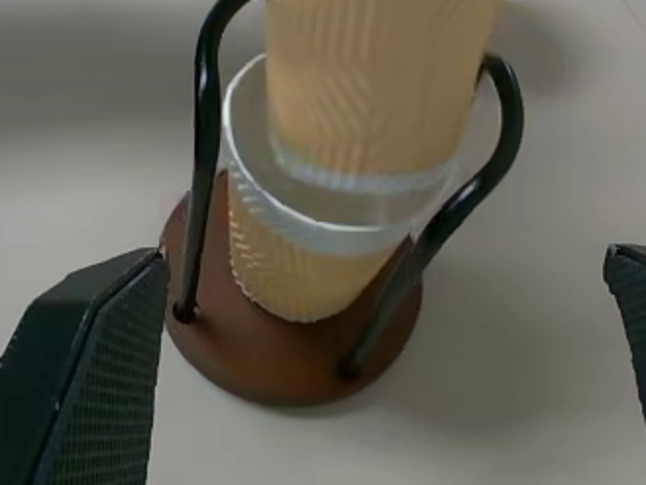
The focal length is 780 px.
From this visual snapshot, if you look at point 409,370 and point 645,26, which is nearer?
point 409,370

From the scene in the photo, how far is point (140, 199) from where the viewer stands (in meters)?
0.31

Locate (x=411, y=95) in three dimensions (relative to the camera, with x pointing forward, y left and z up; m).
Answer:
(0.188, -0.022, 0.036)

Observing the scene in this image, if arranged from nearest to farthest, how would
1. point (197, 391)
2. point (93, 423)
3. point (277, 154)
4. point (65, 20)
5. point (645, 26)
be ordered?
point (93, 423), point (277, 154), point (197, 391), point (65, 20), point (645, 26)

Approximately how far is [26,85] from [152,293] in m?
0.26

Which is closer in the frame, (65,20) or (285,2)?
(285,2)

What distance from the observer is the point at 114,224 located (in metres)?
0.30

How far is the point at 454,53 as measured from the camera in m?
0.18

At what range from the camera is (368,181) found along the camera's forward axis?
208 mm

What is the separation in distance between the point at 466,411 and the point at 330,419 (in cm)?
5.2

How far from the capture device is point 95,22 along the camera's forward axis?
345 mm

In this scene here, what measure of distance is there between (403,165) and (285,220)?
0.04 meters

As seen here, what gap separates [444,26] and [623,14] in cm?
28.7

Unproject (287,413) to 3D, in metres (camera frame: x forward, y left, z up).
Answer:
(0.280, 0.013, -0.060)

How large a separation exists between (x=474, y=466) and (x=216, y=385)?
0.10 metres

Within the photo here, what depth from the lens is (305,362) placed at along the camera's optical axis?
0.28 m

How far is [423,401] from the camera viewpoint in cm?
29.2

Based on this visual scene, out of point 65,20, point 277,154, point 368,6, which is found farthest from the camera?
point 65,20

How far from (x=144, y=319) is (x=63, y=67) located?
266 mm

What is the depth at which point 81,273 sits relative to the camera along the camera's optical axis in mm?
92

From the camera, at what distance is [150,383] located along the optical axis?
0.10 metres

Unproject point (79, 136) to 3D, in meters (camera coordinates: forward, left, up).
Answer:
(0.315, 0.100, 0.044)

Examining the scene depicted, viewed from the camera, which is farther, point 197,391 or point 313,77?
point 197,391
